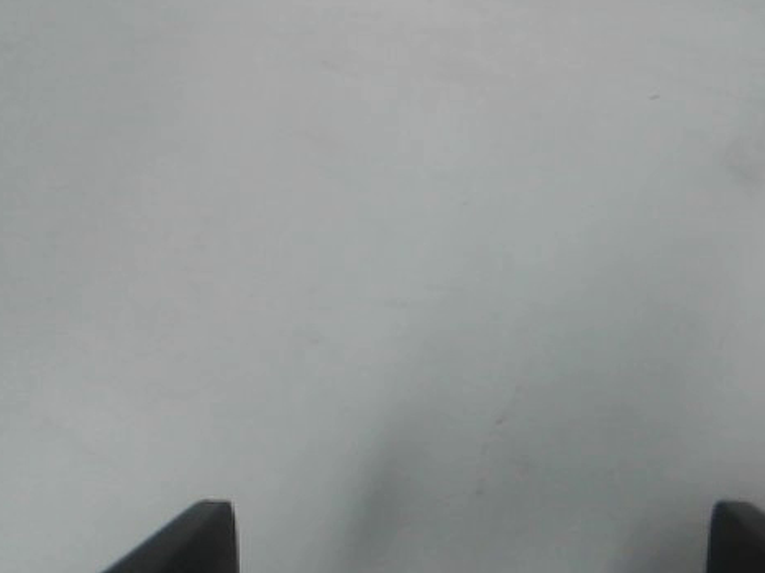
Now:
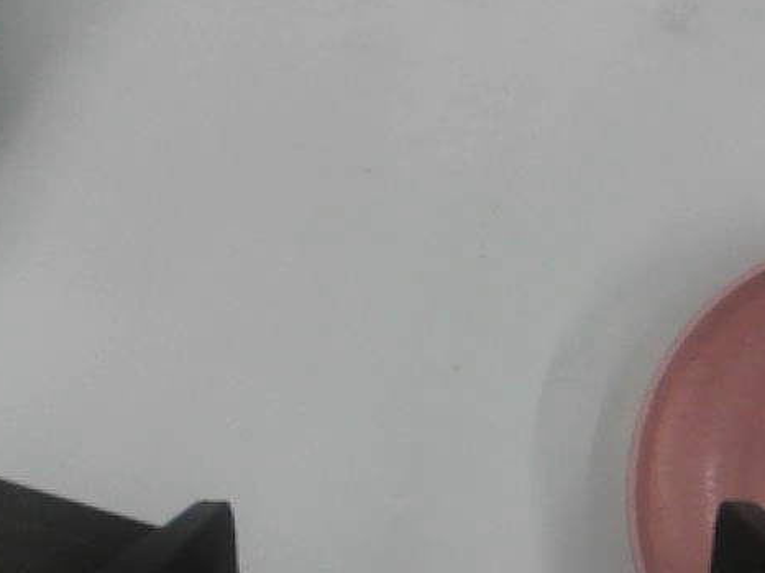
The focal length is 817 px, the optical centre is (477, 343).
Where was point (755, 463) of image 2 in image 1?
out of view
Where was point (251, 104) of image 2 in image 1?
[109, 240]
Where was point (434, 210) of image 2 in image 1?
[391, 442]
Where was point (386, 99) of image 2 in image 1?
[329, 254]
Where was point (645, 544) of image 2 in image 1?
out of view
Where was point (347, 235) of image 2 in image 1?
[256, 476]
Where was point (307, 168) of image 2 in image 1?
[198, 359]
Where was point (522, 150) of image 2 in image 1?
[521, 355]
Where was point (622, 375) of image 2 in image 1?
out of view
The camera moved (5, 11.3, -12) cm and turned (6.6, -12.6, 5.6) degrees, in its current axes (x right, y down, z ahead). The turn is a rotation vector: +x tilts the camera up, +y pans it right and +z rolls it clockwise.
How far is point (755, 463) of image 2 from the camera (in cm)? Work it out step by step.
In image 1: out of view, so can't triangulate
Depth ~ 31.6 cm
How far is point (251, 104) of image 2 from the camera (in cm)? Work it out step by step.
In image 1: (109, 240)
Lens distortion: small
Without the rotation = (109, 240) rotated by (-6.6, 12.6, -5.6) degrees = (307, 364)
Disparity in y = 364 - 104 = 260 px
Pixels from centre = 364 - 343 = 21 px
Depth = (focal length * move down - pixels from centre * move ahead) / disparity = (817 * 11.3 - 21 * (-12)) / 260 = (9232.1 - (-252)) / 260 = 9484.1 / 260 = 36.5 cm
